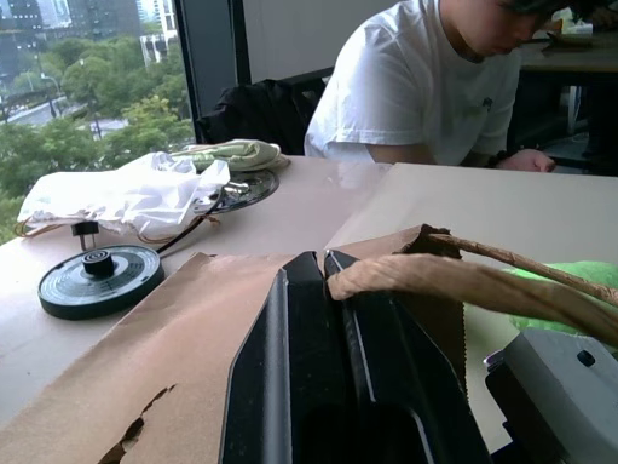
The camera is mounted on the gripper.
In the real scene, the point at [445, 9] and the point at [566, 425] are separated by 89.7 cm, point to point.
The distance between the lens and the point at [566, 425] is 13.3 cm.
The point at [220, 227] sits 57.6 cm from the camera.
In camera coordinates, the point at [445, 9] has a depth of 88.3 cm.
